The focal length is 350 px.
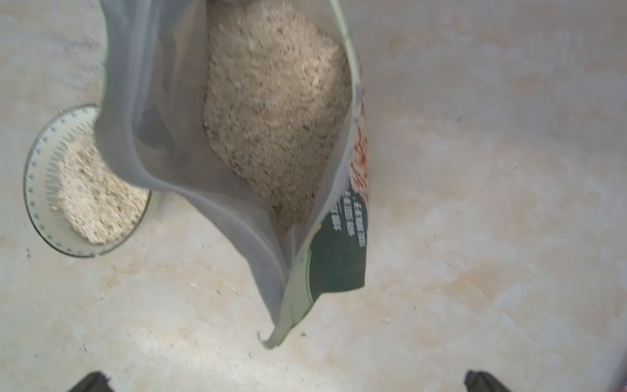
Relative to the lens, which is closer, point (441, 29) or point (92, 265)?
point (441, 29)

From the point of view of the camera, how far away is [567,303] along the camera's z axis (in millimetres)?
288

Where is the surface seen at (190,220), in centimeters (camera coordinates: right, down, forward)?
(-11.7, 2.1, 32.6)

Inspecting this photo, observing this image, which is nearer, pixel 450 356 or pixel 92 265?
pixel 450 356

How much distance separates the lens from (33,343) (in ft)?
1.117

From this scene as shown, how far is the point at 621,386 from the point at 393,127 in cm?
24.8

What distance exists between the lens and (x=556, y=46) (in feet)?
0.962

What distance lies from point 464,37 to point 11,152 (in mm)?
458

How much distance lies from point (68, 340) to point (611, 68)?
530mm

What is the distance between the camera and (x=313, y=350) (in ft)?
1.014

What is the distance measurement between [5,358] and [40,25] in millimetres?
321

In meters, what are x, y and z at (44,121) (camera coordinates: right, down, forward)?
(-0.280, -0.073, 0.346)

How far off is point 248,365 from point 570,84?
1.145 ft

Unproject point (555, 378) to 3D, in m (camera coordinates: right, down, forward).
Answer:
(0.185, 0.130, 0.288)

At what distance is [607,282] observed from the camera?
0.936 ft

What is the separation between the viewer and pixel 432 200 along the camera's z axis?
30.1cm

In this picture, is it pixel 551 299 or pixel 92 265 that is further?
pixel 92 265

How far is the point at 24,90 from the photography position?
349 mm

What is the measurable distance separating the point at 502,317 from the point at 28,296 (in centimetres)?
43.9

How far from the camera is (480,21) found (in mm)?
300

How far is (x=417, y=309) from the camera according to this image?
30.0 centimetres
